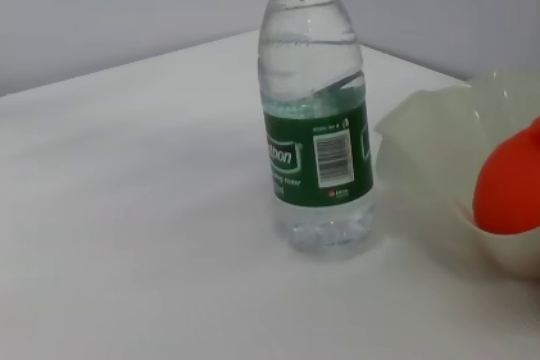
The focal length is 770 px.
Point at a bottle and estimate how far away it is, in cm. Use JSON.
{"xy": [312, 80], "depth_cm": 42.0}
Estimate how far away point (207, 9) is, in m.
0.930
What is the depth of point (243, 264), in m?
0.465
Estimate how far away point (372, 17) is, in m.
0.814
